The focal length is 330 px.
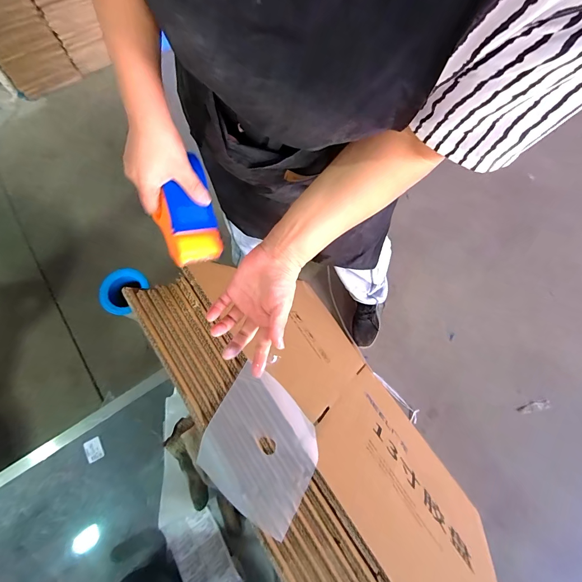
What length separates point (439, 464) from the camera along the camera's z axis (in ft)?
3.300

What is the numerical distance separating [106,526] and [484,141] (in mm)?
804

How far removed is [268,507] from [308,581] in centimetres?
9.8

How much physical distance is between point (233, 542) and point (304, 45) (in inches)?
28.18

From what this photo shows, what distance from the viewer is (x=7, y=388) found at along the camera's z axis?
110.2 cm

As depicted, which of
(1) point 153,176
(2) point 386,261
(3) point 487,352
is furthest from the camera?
(3) point 487,352

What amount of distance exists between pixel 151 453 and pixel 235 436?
0.865ft

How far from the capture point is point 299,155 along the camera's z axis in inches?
16.29

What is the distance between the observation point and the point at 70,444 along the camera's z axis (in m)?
0.632

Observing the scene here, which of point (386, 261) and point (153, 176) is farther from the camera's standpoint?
point (386, 261)

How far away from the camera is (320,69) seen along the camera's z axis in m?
0.227

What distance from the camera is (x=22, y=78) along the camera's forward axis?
50.95 inches

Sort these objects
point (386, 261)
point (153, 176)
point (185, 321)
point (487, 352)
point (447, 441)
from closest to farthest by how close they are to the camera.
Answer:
point (153, 176) → point (185, 321) → point (386, 261) → point (447, 441) → point (487, 352)

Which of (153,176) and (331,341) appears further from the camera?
(331,341)

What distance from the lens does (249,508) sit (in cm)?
44.2

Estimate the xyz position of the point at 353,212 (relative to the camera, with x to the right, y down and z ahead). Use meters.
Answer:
(0.073, -0.091, 0.384)

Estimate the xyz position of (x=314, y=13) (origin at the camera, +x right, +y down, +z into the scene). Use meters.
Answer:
(0.014, -0.167, 0.199)

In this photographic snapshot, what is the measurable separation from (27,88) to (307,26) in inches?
65.60

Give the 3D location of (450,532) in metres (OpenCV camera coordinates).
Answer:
(0.345, 0.523, 0.718)

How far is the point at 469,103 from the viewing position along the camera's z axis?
0.809ft

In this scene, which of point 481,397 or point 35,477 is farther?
point 481,397

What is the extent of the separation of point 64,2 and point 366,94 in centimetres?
157.9

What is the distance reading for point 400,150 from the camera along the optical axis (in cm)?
34.6
